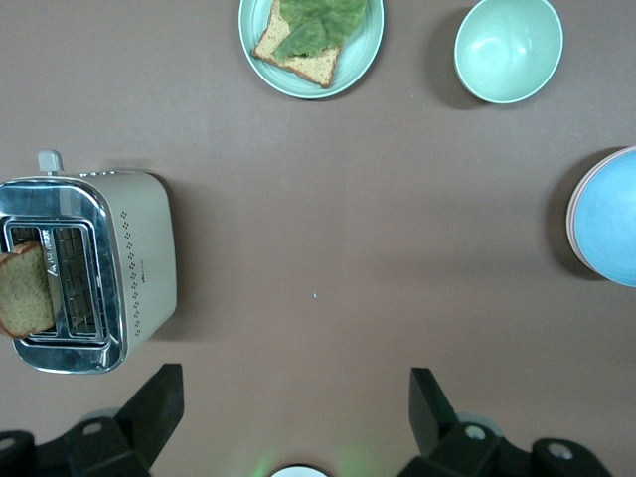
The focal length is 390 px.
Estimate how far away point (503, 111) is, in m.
0.55
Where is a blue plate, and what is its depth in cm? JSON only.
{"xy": [608, 222], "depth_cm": 55.9}
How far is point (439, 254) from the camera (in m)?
0.61
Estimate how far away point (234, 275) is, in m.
0.63
